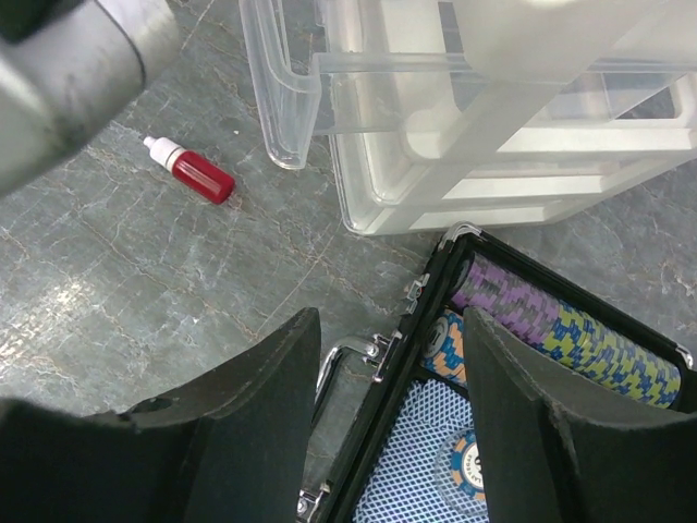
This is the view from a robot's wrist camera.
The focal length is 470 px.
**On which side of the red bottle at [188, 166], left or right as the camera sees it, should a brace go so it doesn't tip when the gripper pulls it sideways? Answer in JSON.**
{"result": "right"}

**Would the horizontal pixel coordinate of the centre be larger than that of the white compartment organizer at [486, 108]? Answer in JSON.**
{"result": "no"}

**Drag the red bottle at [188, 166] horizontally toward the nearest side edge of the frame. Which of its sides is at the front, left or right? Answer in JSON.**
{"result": "left"}

